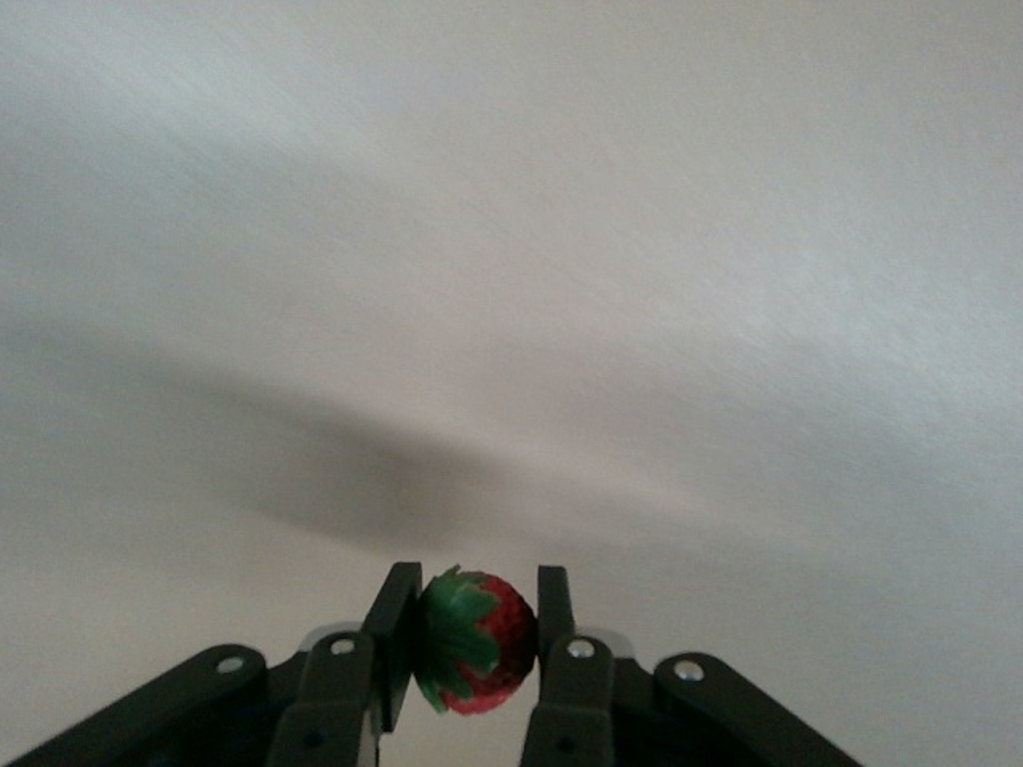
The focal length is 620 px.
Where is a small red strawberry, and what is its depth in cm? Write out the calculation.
Pixel: (477, 623)
Endpoints: (471, 712), (482, 572)
Apparent size = sqrt((482 - 471)^2 + (712 - 572)^2) = 140 px
True size ≈ 3.0 cm
Distance = focal length * true size / apparent size = 620 * 3.0 / 140 = 13.3 cm
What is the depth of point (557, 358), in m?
0.198
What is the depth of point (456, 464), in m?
0.204
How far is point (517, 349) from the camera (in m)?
0.197
